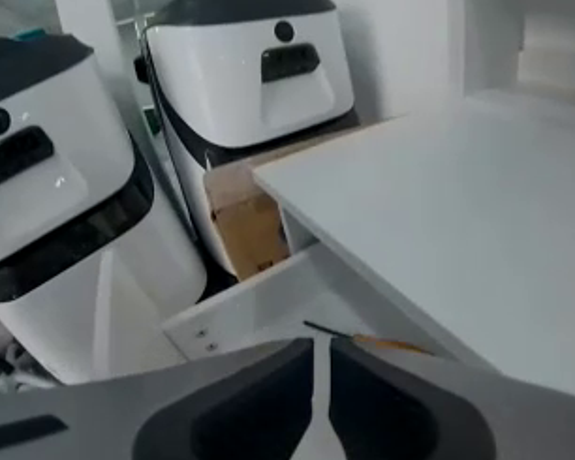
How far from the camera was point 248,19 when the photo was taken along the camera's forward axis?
541 mm

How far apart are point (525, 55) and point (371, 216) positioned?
573 millimetres

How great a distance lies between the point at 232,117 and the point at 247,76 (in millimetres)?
103

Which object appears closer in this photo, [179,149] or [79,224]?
[79,224]

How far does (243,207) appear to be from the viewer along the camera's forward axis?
45.0 cm

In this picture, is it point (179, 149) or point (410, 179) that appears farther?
point (179, 149)

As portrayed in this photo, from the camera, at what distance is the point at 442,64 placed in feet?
1.949

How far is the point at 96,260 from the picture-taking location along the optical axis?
0.634 meters

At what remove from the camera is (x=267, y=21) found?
558mm

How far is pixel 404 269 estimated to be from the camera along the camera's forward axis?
6.63 inches

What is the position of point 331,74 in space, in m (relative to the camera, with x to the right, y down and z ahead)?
(0.115, -0.427, 0.698)

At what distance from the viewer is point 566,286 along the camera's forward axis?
118mm

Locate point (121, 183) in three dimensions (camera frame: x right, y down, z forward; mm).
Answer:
(-403, -105, 638)

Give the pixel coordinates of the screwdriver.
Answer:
[376,340]

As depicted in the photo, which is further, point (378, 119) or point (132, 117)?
point (132, 117)

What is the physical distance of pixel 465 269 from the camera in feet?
0.502

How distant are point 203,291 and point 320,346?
685 millimetres

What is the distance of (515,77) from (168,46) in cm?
79.7
